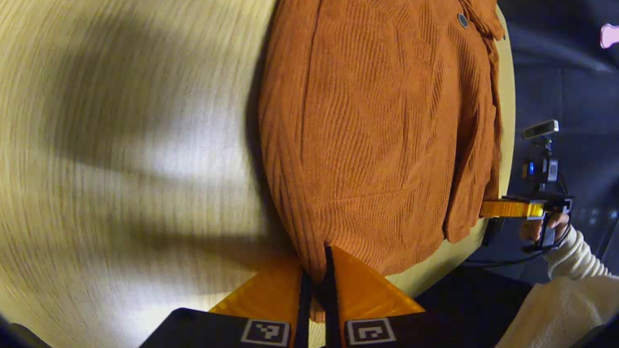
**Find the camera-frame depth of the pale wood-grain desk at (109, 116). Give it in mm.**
78 millimetres

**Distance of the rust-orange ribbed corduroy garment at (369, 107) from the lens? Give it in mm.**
150 millimetres

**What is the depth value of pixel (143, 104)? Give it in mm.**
86 millimetres

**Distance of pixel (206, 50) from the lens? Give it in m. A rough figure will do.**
0.09 metres

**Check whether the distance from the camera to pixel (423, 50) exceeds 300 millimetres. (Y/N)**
N

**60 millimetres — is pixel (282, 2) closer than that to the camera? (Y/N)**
N

